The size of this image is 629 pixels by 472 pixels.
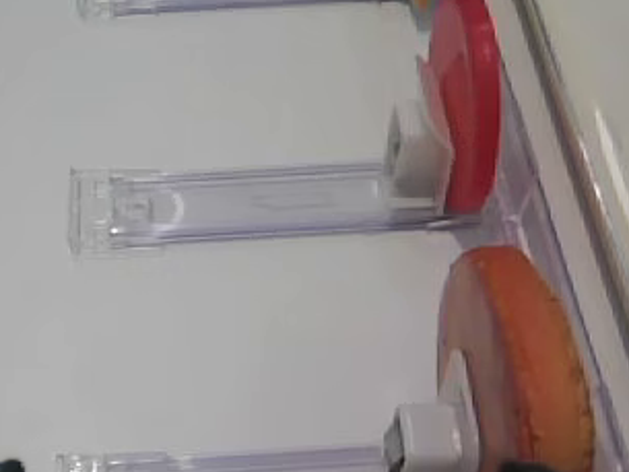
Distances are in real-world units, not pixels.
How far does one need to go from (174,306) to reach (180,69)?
0.128 metres

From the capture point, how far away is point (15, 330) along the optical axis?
1.202 ft

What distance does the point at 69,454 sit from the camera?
0.337 m

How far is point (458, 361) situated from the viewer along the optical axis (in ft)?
0.989

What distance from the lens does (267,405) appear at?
352 millimetres

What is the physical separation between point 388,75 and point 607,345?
0.155 metres

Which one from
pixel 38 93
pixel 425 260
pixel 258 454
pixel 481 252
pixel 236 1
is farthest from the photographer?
pixel 236 1

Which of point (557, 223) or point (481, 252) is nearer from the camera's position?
point (481, 252)

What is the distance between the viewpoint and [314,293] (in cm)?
38.2

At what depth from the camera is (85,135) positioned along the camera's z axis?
0.427m

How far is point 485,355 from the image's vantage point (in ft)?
0.914

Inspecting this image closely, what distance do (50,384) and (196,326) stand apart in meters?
0.057

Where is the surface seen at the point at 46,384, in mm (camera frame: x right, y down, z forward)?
(-95, 53, 353)

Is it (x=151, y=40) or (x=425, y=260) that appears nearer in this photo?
(x=425, y=260)

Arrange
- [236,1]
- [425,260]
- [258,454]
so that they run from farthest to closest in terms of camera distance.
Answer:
1. [236,1]
2. [425,260]
3. [258,454]

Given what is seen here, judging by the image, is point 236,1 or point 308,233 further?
point 236,1

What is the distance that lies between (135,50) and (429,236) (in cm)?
16.4

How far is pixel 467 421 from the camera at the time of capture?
29.3cm

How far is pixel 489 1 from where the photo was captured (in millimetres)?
490

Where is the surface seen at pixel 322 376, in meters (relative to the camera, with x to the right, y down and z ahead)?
(0.003, 0.050, 0.360)

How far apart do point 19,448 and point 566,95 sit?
262 mm

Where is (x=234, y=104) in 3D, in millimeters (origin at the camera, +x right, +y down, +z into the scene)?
(-35, -58, 441)

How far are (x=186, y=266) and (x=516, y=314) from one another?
159 mm
